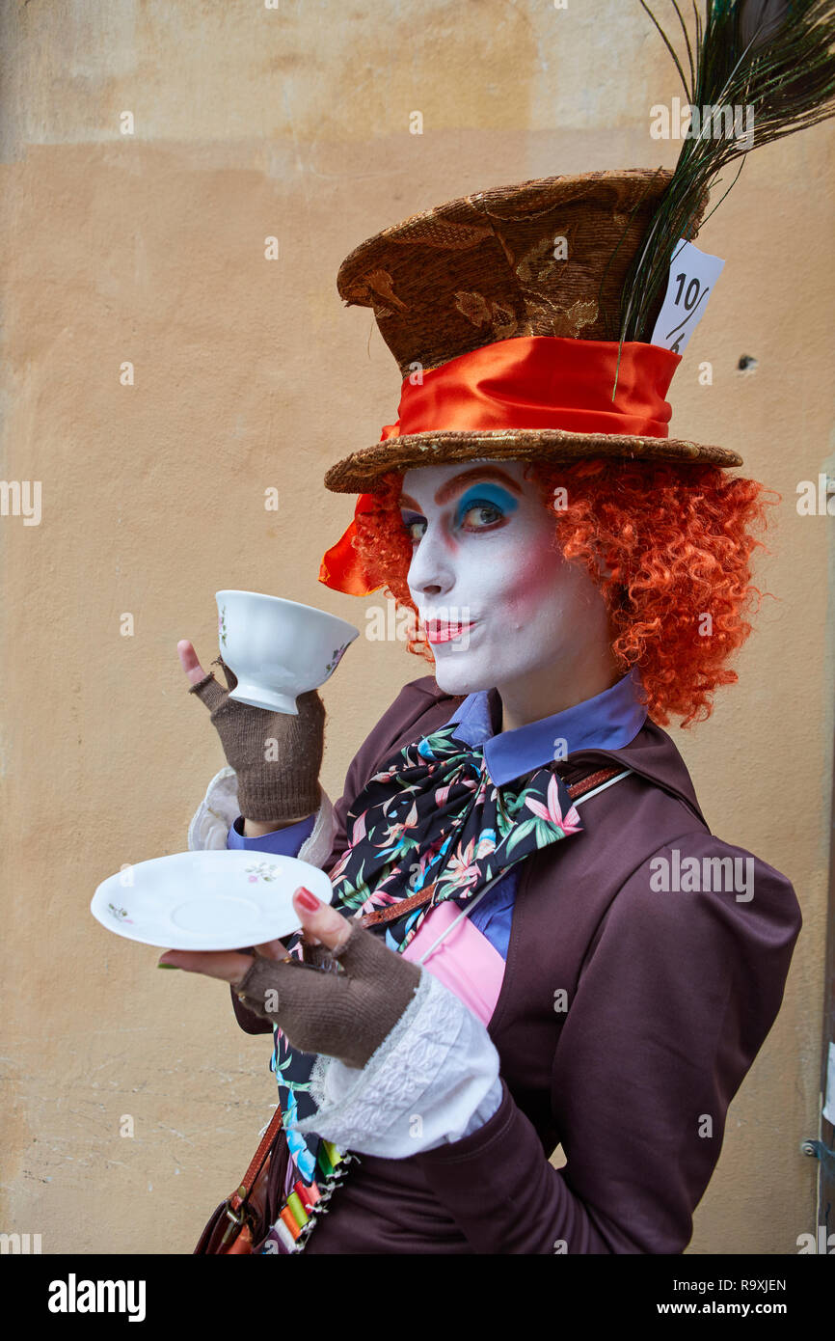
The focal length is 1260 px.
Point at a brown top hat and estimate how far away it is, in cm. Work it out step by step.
Pixel: (518, 330)
Edge pixels: (325, 478), (703, 213)
Size in pixels = √((703 − 325)² + (478 − 213)²) = 462 px
Physical size ≈ 34.3 cm
Distance = focal length × physical size ÷ size in pixels = 1260 × 34.3 ÷ 462 = 93.5 cm
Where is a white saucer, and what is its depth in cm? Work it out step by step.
Pixel: (208, 900)
Edge pixels: (90, 908), (332, 889)
Size in pixels = √((332 − 90)² + (908 − 889)²) = 243 px
Physical size ≈ 17.1 cm
Distance = focal length × physical size ÷ size in pixels = 1260 × 17.1 ÷ 243 = 88.7 cm
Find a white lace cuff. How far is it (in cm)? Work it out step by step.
Pixel: (411, 1082)
Edge pixels: (303, 1134), (488, 1034)
Size in pixels = √((488 − 303)² + (1134 − 1034)²) = 210 px
Physical size ≈ 13.3 cm
Distance = focal length × physical size ÷ size in pixels = 1260 × 13.3 ÷ 210 = 79.8 cm
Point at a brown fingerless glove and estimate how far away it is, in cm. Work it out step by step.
Pixel: (334, 998)
Edge pixels: (244, 1004), (415, 990)
Size in pixels = √((415 − 244)² + (1004 − 990)²) = 172 px
Physical size ≈ 10.7 cm
Distance = focal length × physical size ÷ size in pixels = 1260 × 10.7 ÷ 172 = 78.4 cm
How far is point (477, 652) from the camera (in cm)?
94.7
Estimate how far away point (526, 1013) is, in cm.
88.7
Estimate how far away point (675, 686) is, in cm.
103.0
